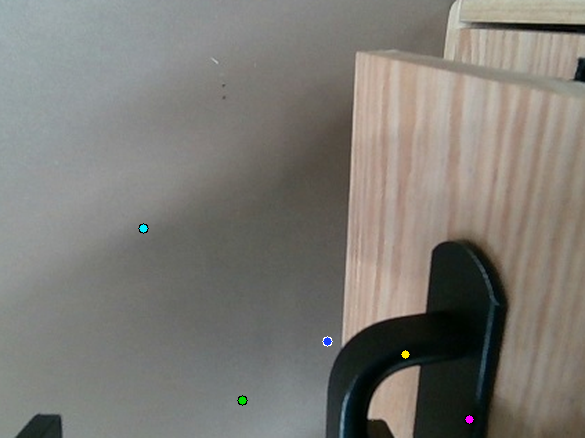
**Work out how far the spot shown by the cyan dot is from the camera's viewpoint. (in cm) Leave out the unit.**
35.8

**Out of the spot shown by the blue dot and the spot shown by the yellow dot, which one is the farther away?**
spot shown by the blue dot

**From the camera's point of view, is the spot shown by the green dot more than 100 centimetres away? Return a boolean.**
false

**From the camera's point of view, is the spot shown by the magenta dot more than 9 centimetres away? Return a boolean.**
true

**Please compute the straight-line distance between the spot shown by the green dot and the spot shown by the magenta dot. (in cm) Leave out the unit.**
31.1

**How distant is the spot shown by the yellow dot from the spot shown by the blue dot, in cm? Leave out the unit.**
29.5

